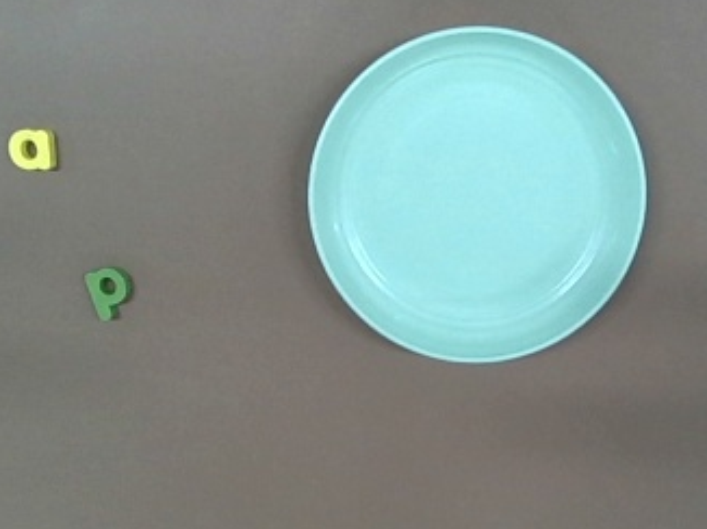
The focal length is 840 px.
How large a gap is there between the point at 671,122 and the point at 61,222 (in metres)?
0.383

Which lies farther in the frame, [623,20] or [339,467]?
[339,467]

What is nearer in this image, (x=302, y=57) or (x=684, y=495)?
(x=302, y=57)

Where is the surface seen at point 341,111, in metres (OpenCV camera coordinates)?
(-0.006, -0.088, 0.491)

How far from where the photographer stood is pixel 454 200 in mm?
513

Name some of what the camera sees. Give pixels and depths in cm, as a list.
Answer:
- green plate (478, 194): 51.1 cm

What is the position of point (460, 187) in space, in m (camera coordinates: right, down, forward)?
(0.066, -0.047, 0.511)

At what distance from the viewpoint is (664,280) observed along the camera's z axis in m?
0.516

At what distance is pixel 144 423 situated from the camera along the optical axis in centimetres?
57.4

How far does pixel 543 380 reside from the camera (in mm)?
538

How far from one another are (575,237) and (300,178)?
0.174 meters

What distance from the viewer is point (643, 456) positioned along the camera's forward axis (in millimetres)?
542

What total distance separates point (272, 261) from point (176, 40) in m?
0.144

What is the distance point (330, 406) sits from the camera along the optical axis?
1.830ft

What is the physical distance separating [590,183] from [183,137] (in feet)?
0.819

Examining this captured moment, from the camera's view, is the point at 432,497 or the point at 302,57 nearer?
the point at 302,57

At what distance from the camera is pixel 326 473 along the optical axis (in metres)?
0.569

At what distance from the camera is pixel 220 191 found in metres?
0.534
